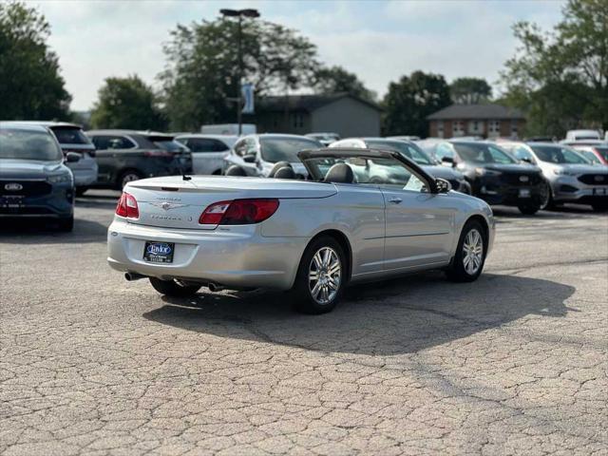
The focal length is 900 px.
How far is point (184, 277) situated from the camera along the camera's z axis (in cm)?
730

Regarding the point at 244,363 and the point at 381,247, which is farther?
the point at 381,247

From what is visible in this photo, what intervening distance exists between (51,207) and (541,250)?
7.17 meters

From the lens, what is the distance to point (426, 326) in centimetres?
729

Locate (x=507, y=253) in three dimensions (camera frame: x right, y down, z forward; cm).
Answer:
(279, 34, 1232)

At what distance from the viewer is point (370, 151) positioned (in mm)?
8953

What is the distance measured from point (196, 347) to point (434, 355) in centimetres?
169

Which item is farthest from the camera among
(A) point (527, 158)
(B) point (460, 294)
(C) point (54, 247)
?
(A) point (527, 158)

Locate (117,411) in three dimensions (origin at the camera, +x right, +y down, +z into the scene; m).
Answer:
(-1.01, 1.00, 4.89)

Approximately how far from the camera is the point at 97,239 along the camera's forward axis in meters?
13.0

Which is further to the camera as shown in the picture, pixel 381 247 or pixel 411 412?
pixel 381 247

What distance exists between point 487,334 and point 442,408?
2.04 metres

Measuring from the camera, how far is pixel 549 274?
10336 millimetres

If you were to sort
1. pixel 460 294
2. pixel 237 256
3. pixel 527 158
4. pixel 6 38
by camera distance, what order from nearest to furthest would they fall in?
pixel 237 256 < pixel 460 294 < pixel 527 158 < pixel 6 38

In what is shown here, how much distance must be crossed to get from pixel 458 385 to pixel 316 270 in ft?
7.65

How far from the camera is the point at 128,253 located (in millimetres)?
7625

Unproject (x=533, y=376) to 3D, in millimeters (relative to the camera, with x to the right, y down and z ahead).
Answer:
(1475, 956, 5793)

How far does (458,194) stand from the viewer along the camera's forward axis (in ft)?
32.0

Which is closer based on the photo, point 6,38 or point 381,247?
point 381,247

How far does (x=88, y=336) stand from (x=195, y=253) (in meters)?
1.08

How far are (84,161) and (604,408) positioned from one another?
54.9 feet

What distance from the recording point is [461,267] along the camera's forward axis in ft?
31.4

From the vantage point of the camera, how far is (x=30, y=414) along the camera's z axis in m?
4.80
